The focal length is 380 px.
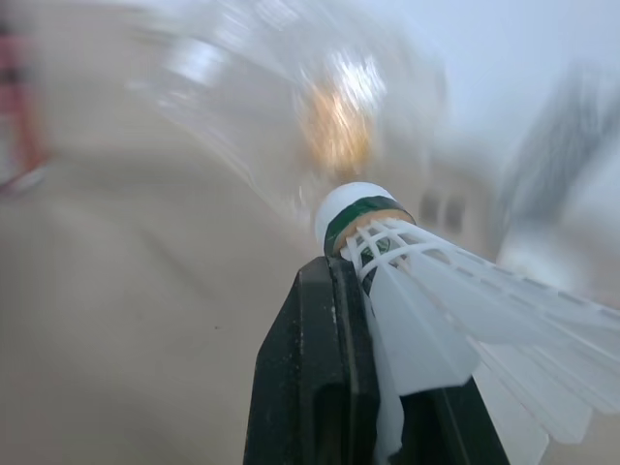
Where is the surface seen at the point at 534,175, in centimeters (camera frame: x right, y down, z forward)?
(22.7, -5.9, 38.2)

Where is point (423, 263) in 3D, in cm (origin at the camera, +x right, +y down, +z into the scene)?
(2.3, 0.6, 7.6)

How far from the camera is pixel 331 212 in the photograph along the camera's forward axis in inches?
4.04

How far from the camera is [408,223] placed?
0.308 ft

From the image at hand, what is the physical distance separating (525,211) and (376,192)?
0.35m

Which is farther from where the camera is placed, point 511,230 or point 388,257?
point 511,230

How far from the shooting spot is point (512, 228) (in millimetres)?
398

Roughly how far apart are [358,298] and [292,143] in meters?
0.35

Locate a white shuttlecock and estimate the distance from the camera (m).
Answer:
(360, 218), 0.095 m

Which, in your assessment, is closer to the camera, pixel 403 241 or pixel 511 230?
pixel 403 241

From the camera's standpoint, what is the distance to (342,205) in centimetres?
10.1

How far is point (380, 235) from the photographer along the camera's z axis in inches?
3.30

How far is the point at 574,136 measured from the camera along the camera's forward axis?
351 millimetres

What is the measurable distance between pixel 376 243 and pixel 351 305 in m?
0.02

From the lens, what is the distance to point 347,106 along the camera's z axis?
388mm

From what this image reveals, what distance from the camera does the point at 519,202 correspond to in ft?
1.29
